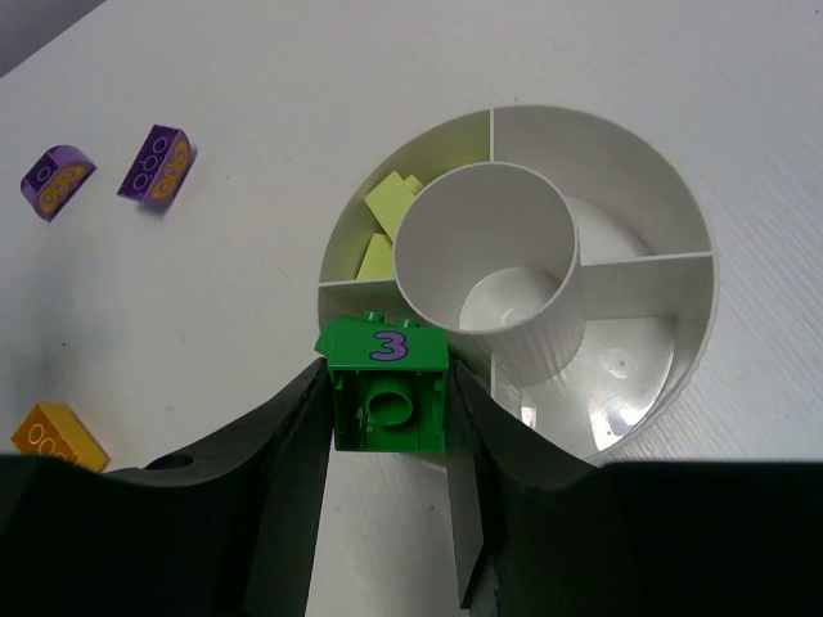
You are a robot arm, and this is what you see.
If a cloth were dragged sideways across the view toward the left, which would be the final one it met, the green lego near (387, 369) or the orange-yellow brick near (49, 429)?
the orange-yellow brick
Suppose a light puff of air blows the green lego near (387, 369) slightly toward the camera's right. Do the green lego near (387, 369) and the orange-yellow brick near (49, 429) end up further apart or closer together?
further apart
